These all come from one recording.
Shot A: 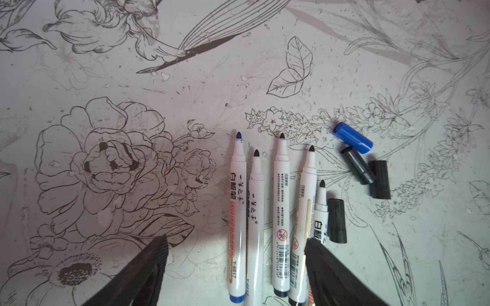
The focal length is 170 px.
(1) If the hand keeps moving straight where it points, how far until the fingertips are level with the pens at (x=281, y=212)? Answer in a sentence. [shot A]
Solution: That'd be 0.046 meters.
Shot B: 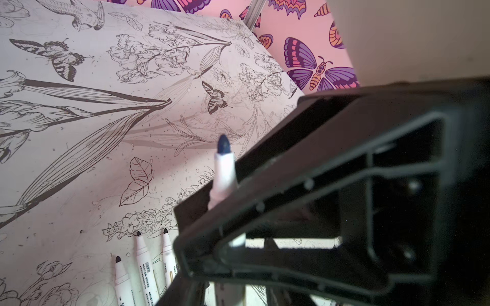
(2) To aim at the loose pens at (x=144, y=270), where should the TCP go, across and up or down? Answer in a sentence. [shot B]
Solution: The move is 0.099 meters left and 0.110 meters down.
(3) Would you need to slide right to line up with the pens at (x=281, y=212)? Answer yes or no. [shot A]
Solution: yes
